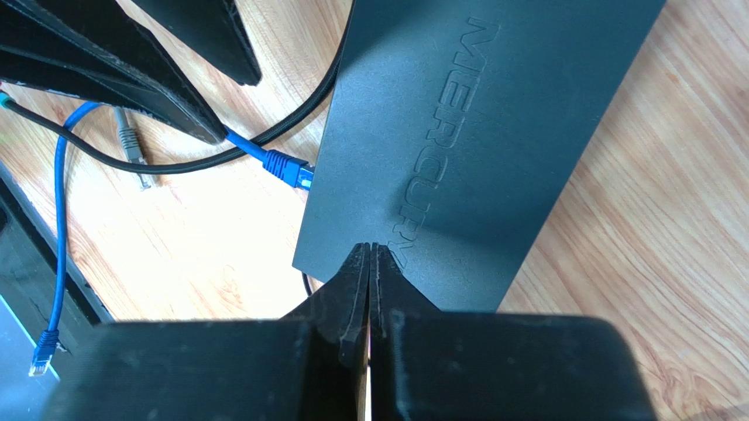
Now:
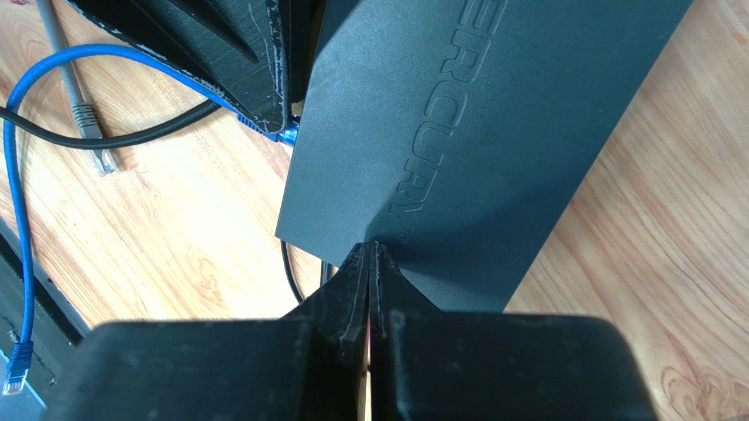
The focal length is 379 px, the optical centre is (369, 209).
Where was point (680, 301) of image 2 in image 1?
[643, 301]
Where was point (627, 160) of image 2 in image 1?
[589, 177]
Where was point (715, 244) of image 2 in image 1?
[667, 250]
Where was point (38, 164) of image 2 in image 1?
[83, 177]
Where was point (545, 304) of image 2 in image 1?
[526, 304]
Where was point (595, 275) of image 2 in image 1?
[569, 278]
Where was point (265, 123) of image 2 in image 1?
moved
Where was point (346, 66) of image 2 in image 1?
[350, 100]
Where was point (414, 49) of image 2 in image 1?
[405, 87]
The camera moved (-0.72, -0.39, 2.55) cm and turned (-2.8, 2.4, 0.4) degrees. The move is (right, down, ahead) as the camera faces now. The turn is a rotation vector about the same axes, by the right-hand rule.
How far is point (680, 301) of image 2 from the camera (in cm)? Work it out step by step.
Same point in image 1: (643, 301)
Lens distortion: small
Corrected for the turn = (643, 301) rotated by (2.8, -2.4, -0.4) degrees = (617, 278)
Shift in x = 617 - 680 = -63 px
Pixels from centre = 617 - 369 = 248 px
Depth = (focal length * move right - pixels from centre * move ahead) / shift = (379 * (-0.72) - 248 * 2.55) / (-63) = (-272.88 - 632.4) / (-63) = -905.28 / (-63) = 14.4 cm
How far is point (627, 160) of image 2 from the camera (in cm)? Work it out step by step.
Same point in image 1: (589, 177)
Lens distortion: small
Corrected for the turn = (589, 177) rotated by (2.8, -2.4, -0.4) degrees = (569, 158)
Shift in x = 569 - 627 = -58 px
Pixels from centre = 569 - 369 = 200 px
Depth = (focal length * move right - pixels from centre * move ahead) / shift = (379 * (-0.72) - 200 * 2.55) / (-58) = (-272.88 - 510) / (-58) = -782.88 / (-58) = 13.5 cm
